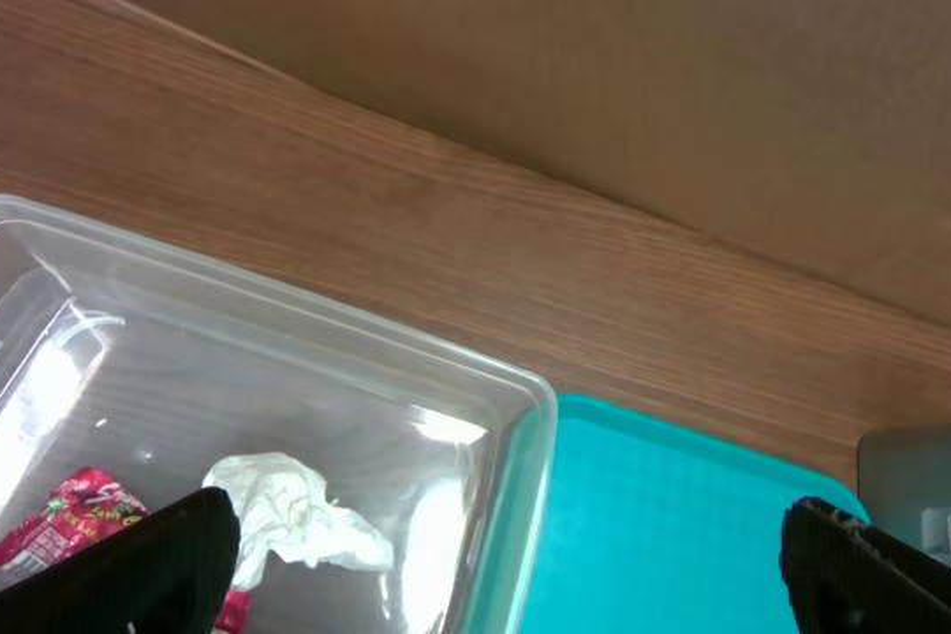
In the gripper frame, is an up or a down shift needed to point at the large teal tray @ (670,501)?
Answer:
down
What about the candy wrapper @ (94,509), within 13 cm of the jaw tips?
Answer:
no
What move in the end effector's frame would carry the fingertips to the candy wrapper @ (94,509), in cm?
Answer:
22.5 cm to the left / 15.4 cm down / 15.7 cm forward
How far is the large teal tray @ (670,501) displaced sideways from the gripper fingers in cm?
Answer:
11.8 cm to the right
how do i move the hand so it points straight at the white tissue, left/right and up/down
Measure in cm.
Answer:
11.2 cm to the left / 17.5 cm down
